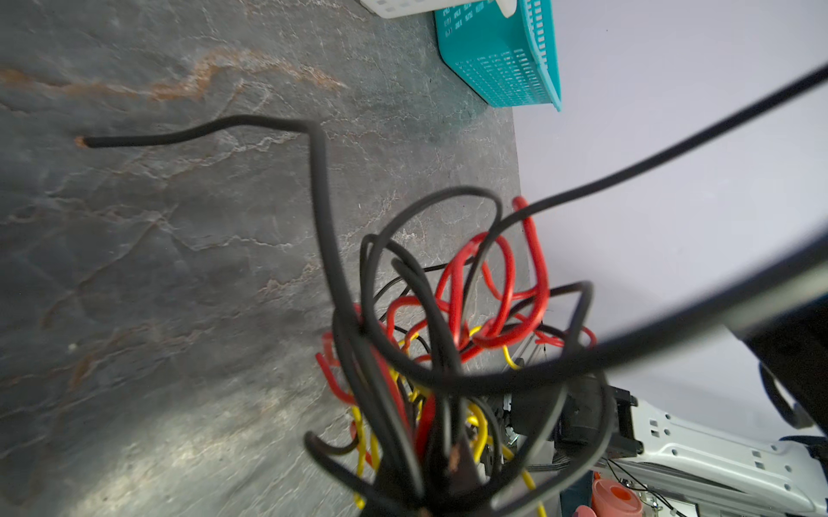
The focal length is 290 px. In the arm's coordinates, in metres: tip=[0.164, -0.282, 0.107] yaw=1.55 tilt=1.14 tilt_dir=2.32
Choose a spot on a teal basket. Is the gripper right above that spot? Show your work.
Teal basket: pixel (498, 51)
Going straight down, the gripper lands at: (255, 390)
Error right in the image ~ 0.178 m
Error up in the image ~ 0.293 m
Image right, in the arm's axes = (cos(yaw), sin(yaw)) = (cos(1.55), sin(1.55)) = (0.021, 1.000)
Image up, in the arm's axes = (-sin(yaw), cos(yaw)) = (-1.000, 0.021)
Move = error right * image right + error up * image up = 0.178 * (0.021, 1.000) + 0.293 * (-1.000, 0.021) = (-0.289, 0.184) m
Target = tip + move = (0.164, -0.282) + (-0.289, 0.184) = (-0.125, -0.098) m
Length of the move = sqrt((-0.289)**2 + 0.184**2) = 0.343 m
Lined up (within 0.02 m)? 0.343 >= 0.02, so no
